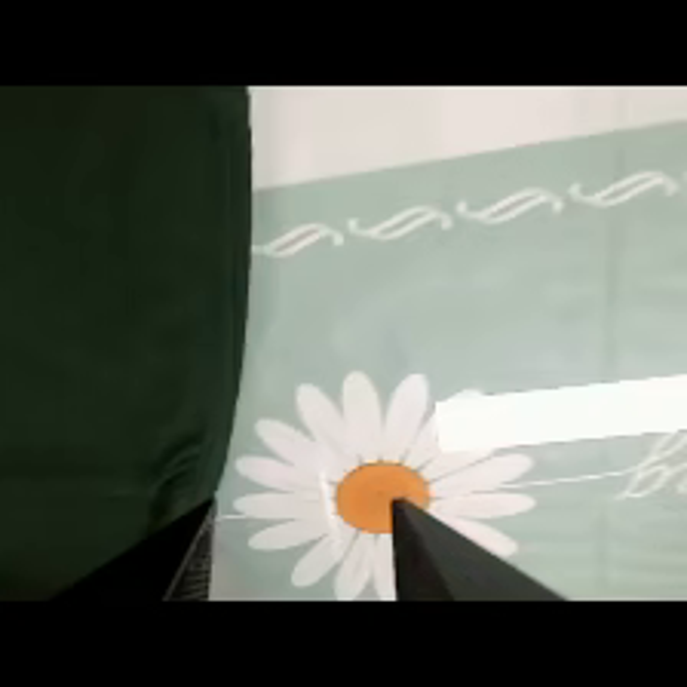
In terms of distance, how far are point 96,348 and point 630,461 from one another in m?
0.208

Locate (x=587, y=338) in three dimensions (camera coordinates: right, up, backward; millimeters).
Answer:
(102, 15, -248)

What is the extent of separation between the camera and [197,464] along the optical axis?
0.278 meters

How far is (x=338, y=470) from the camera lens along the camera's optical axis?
0.920 ft

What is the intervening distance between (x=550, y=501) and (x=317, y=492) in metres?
0.094

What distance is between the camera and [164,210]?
0.748 feet

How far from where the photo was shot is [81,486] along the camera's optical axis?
0.944 feet

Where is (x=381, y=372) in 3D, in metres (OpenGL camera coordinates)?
(0.031, 0.004, -0.257)

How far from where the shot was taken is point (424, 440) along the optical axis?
271 mm

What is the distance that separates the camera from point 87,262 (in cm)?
23.8

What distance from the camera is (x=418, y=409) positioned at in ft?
0.868

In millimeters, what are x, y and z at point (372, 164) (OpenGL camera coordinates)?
(23, 69, -220)

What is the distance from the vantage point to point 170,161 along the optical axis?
220 millimetres

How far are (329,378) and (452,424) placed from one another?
0.051m

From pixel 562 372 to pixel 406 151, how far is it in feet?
0.326

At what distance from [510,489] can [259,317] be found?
0.405 ft

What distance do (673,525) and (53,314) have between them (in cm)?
25.7

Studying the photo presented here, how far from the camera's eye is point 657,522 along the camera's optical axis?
11.37 inches
